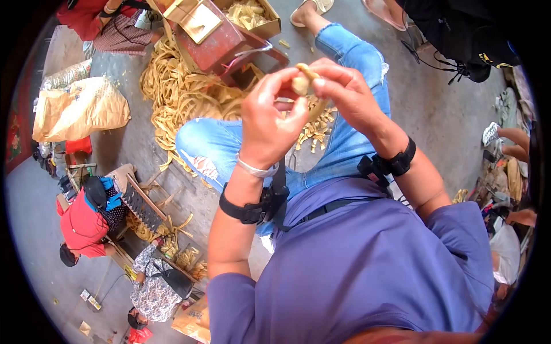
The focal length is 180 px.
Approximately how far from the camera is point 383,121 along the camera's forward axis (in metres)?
0.201

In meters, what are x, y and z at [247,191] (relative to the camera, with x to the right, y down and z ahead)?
(-0.033, 0.029, 0.223)

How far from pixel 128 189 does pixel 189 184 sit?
0.400m

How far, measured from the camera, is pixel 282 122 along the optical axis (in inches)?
7.51

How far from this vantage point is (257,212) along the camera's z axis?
0.799ft

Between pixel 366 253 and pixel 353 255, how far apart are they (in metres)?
0.016

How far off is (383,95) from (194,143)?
0.446m

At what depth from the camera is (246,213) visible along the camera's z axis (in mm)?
239

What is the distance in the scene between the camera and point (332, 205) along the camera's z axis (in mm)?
324

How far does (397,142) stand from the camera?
21.0cm

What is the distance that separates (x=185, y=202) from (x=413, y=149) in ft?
4.084

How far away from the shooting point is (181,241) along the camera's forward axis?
1.269 metres

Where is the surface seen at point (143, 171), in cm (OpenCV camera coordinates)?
(-96.6, 2.2, 105.7)

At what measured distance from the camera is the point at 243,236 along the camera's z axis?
260 millimetres

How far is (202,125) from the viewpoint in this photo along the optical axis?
0.352 metres

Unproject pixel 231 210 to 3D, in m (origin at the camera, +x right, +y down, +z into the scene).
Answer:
(-0.058, 0.058, 0.236)

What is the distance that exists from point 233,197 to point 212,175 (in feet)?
0.517
